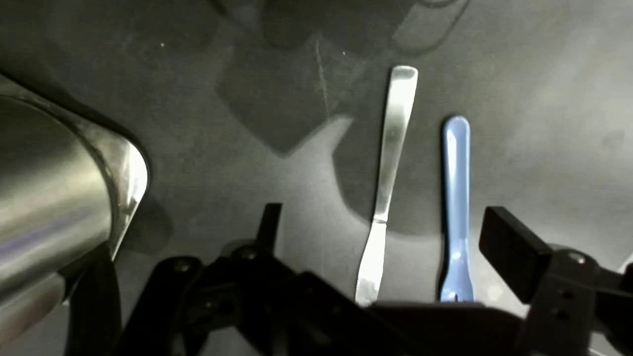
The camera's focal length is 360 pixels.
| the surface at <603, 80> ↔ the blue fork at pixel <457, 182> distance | 12 cm |
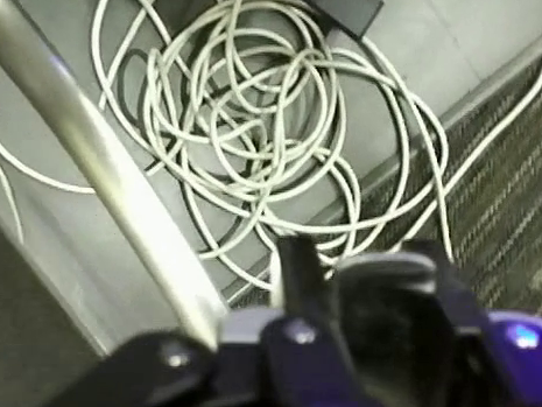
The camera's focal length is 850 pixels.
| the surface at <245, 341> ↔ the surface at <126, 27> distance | 108 cm |
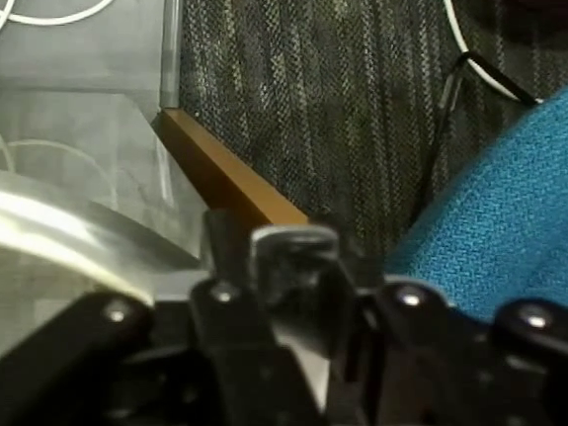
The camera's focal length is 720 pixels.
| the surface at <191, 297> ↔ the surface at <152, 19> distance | 90 cm |
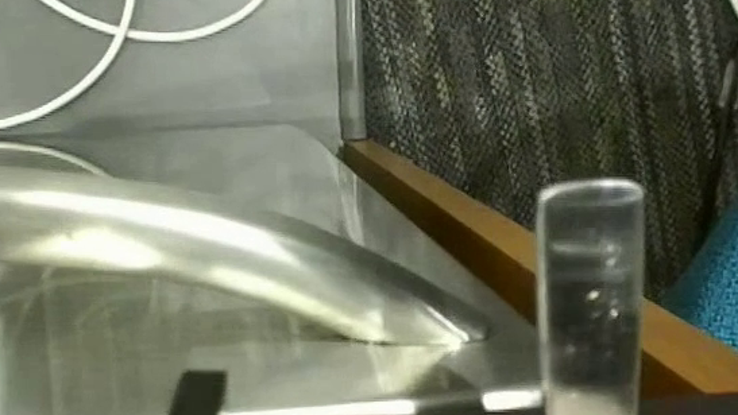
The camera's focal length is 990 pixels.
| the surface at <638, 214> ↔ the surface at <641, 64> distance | 97 cm |
